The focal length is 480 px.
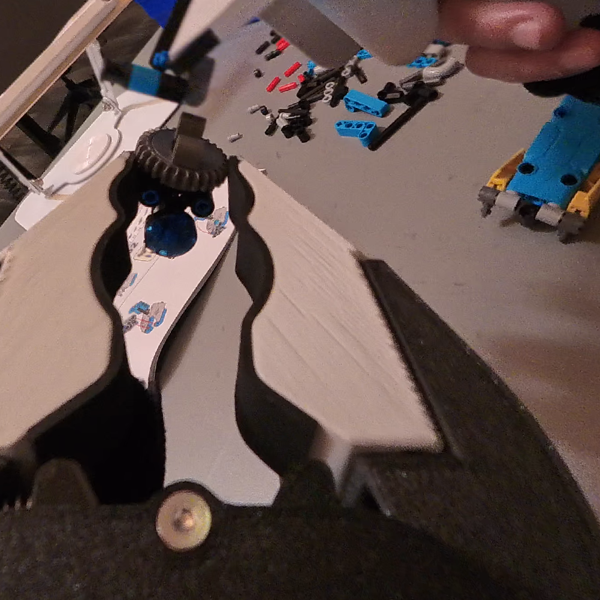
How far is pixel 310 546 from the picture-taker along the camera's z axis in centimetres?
5.7

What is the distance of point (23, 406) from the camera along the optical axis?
64 millimetres

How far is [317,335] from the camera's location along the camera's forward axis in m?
0.083

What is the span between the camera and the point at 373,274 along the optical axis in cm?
9.7

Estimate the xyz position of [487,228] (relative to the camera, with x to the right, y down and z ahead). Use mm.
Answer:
(85, -38, 254)

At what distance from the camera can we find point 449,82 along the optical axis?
0.315 metres

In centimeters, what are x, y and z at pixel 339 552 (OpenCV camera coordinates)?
(0.3, 2.4, 5.7)

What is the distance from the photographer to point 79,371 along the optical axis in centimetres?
7.0

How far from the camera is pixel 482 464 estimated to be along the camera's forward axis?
73mm

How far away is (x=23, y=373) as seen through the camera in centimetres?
6.8

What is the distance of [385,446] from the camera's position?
0.235ft
